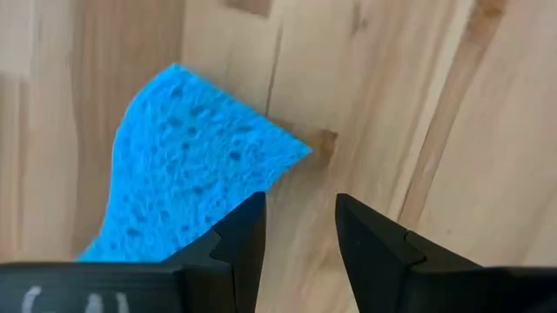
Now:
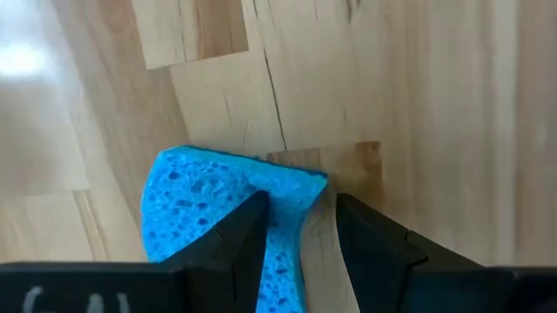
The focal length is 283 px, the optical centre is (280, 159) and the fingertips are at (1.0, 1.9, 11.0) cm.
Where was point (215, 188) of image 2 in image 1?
[213, 117]
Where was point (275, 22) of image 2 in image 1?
[298, 9]
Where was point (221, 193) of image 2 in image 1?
[216, 125]
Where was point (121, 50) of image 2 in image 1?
out of view
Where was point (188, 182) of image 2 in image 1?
[189, 103]
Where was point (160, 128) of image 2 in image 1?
[152, 49]
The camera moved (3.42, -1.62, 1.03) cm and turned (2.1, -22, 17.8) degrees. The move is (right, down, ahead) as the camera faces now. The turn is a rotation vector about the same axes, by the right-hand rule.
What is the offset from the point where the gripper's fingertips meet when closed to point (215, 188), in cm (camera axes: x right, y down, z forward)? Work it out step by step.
In image 1: (213, 117)
Lens distortion: small
Corrected for the turn = (213, 117) rotated by (-2.1, 22, -17.8) degrees = (314, 134)
Parallax in x = 314 - 215 = 99 px
Pixels from centre = 314 - 280 = 34 px
Depth = (focal length · move right - pixels from centre · move ahead) / parallax = (283 · 3.42 - 34 · 1.03) / 99 = (967.86 - 35.02) / 99 = 932.84 / 99 = 9.4 cm
Right of the camera = (x - centre x) · depth / focal length = (215 - 280) · 9.4 / 283 = -2.2 cm
Down from the camera = (y - centre y) · depth / focal length = (188 - 159) · 9.4 / 283 = 1.0 cm
Offset = (right, down, depth) - fingertips = (-2.2, 1.0, 9.4) - (1.0, 1.9, 11.0) = (-3.2, -0.9, -1.6) cm
Would the fingertips close on that exact spot? maybe
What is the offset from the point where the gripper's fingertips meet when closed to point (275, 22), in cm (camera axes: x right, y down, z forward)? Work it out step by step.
In image 1: (298, 9)
Lens distortion: small
Corrected for the turn = (298, 9) rotated by (-2.1, 22, -17.8) degrees = (362, -3)
Parallax in x = 362 - 275 = 87 px
Pixels from centre = 362 - 280 = 82 px
Depth = (focal length · move right - pixels from centre · move ahead) / parallax = (283 · 3.42 - 82 · 1.03) / 87 = (967.86 - 84.46) / 87 = 883.4 / 87 = 10.2 cm
Right of the camera = (x - centre x) · depth / focal length = (275 - 280) · 10.2 / 283 = -0.2 cm
Down from the camera = (y - centre y) · depth / focal length = (22 - 159) · 10.2 / 283 = -4.9 cm
Offset = (right, down, depth) - fingertips = (-0.2, -4.9, 10.2) - (1.0, 1.9, 11.0) = (-1.2, -6.8, -0.8) cm
Would the fingertips close on that exact spot? no
